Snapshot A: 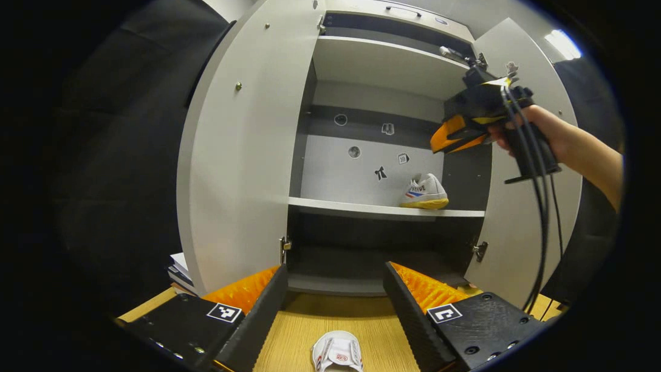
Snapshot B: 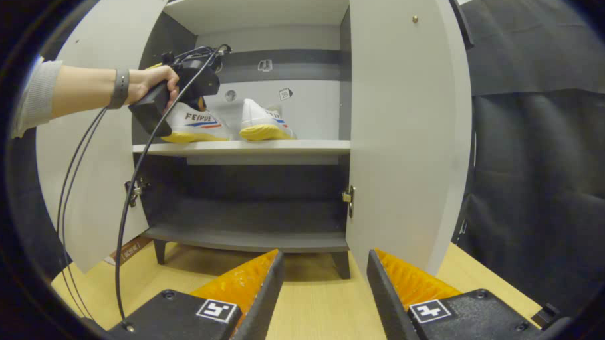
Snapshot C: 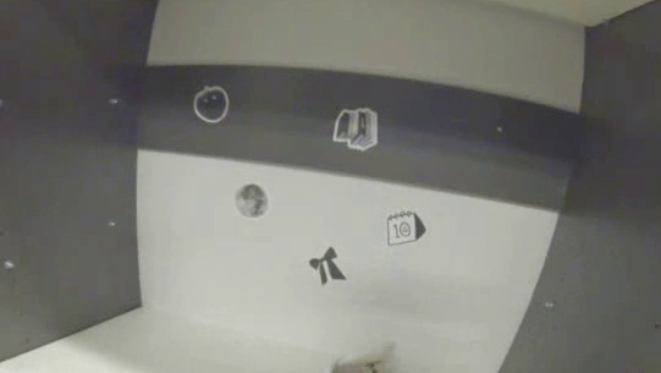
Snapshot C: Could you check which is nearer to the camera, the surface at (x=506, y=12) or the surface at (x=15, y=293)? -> The surface at (x=15, y=293).
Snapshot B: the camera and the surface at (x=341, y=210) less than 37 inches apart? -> Yes.
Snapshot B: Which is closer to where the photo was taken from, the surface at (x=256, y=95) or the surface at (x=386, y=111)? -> The surface at (x=386, y=111).
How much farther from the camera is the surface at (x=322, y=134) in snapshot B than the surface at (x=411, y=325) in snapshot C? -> 7.9 inches.
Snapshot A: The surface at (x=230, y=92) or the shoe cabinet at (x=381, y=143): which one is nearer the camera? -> The surface at (x=230, y=92).
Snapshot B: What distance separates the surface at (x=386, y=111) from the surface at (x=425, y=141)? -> ~3.1 inches.
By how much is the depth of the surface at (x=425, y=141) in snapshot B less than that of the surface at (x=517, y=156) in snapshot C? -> 9.1 inches.
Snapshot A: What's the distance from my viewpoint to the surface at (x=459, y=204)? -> ~18.2 inches.
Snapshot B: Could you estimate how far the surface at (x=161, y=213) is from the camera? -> ~17.9 inches.
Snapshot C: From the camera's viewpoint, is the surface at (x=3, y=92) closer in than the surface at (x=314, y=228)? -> Yes.
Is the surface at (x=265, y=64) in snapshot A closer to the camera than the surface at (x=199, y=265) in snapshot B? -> Yes.
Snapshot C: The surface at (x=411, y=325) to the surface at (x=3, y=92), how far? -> ~19.3 inches.
